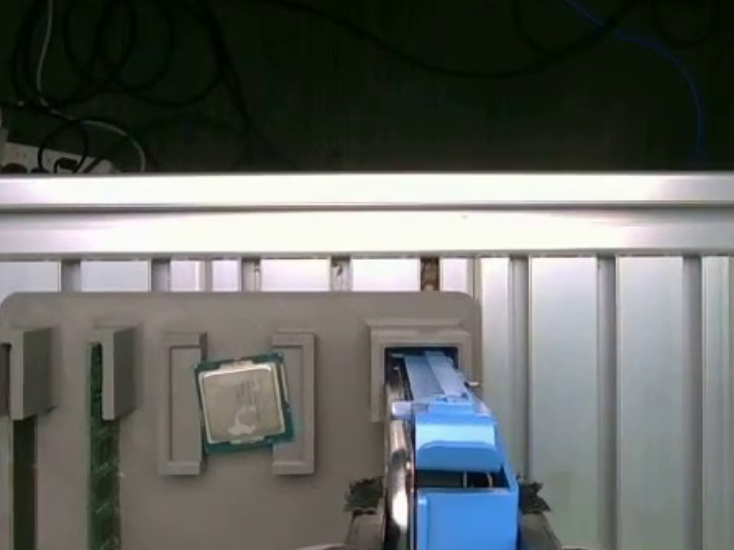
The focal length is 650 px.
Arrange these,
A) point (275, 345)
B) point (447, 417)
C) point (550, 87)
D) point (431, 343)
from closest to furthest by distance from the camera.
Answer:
point (447, 417)
point (431, 343)
point (275, 345)
point (550, 87)

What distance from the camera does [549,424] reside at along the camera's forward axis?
0.29 m

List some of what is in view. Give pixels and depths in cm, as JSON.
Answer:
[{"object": "disk", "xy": [458, 514], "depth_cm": 13.1}, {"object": "grey holder tray", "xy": [342, 424], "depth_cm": 28.2}, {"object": "processor chip", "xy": [245, 401], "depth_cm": 27.1}]

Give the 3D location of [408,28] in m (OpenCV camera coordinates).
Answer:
(0.069, -0.414, 1.078)

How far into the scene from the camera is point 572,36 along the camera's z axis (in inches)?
42.36

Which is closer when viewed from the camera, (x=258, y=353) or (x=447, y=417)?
(x=447, y=417)

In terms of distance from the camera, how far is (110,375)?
26.0 cm

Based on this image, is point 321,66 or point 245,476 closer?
point 245,476

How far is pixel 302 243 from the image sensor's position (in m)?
0.29

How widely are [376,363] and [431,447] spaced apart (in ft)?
0.34

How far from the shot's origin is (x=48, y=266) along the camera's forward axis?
289mm

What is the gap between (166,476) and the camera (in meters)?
0.28

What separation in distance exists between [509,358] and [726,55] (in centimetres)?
104.5

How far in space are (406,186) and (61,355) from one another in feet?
0.54

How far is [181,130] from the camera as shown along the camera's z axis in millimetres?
1095

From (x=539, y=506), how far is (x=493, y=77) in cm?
102.8

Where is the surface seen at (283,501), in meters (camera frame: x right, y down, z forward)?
(-0.036, 0.098, 0.283)

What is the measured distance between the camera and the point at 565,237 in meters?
0.29
